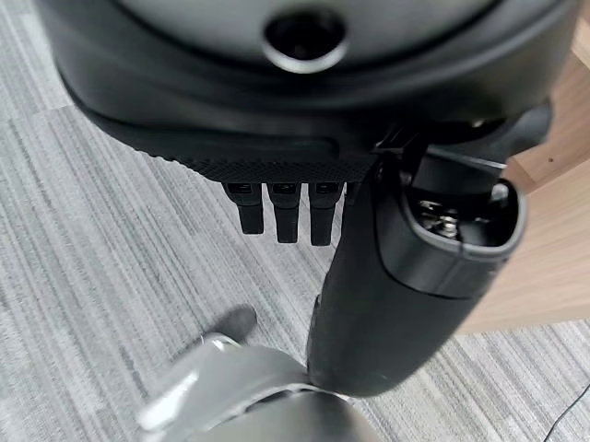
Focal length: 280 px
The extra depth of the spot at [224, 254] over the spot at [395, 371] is 55 cm.
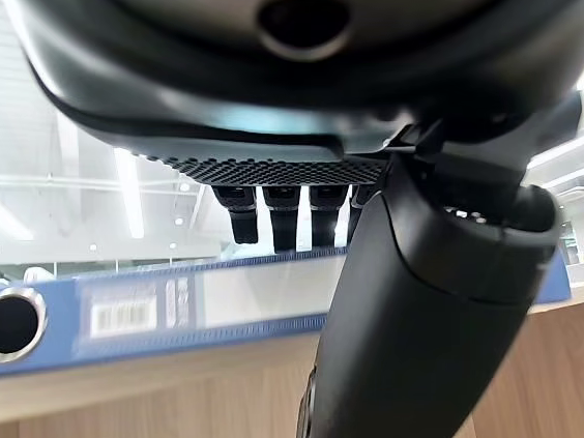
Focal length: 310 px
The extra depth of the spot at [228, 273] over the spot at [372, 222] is 5 cm.
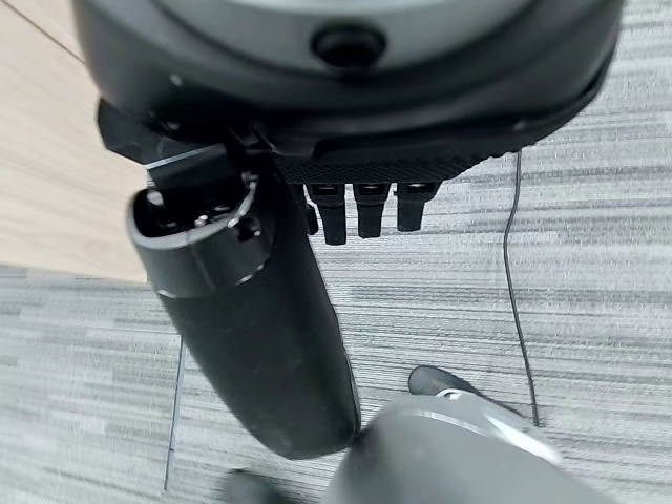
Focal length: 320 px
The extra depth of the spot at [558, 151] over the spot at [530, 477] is 46 cm.
